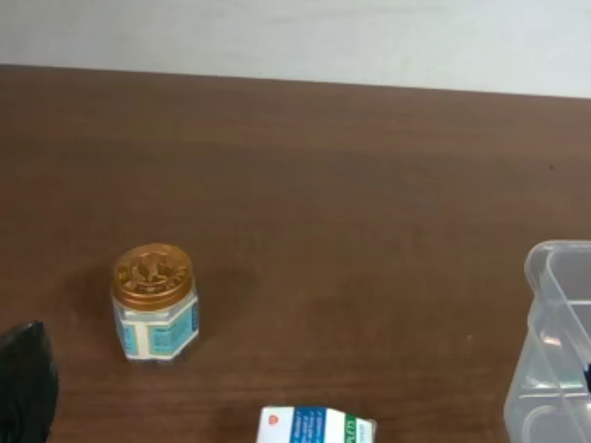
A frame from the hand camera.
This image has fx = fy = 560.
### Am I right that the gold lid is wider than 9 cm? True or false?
false

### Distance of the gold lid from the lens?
Around 27.6 cm.

